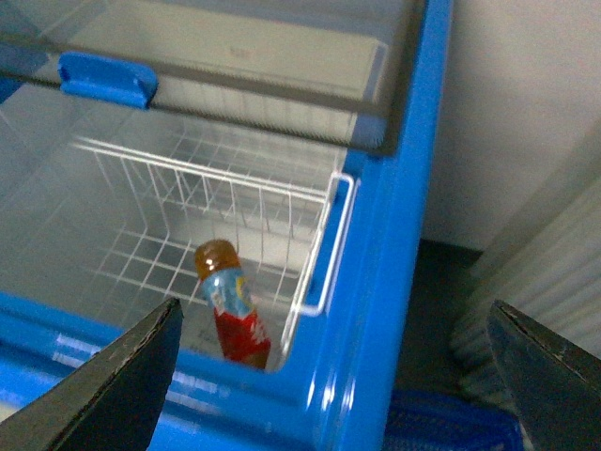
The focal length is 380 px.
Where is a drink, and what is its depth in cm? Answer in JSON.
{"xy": [230, 305], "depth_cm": 46.7}
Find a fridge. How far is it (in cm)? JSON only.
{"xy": [399, 235], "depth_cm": 26.5}
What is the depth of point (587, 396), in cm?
7.0
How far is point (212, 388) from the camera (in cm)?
25.2
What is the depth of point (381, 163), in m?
0.325
